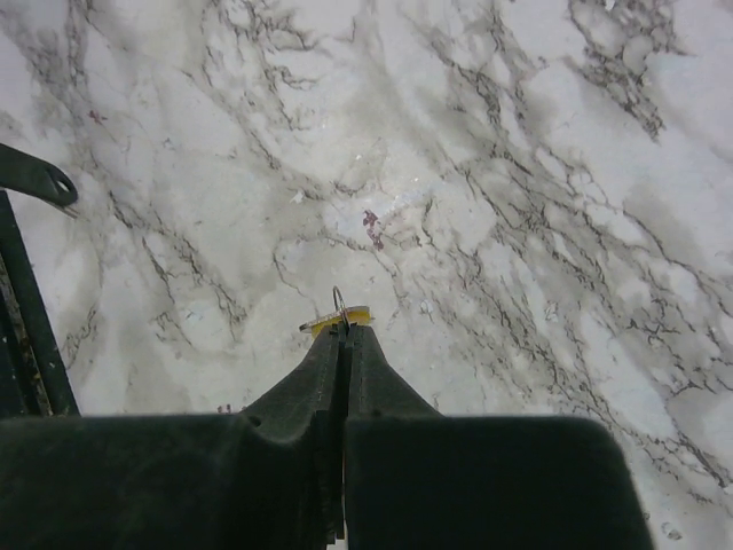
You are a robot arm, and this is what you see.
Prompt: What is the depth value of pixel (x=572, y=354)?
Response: Roughly 24.2 cm

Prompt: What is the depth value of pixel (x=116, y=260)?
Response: Roughly 28.1 cm

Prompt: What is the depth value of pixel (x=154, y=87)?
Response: Roughly 29.6 cm

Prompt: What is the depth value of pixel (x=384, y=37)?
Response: Roughly 28.4 cm

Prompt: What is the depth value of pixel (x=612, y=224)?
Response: Roughly 25.1 cm

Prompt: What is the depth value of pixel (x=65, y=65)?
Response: Roughly 30.7 cm

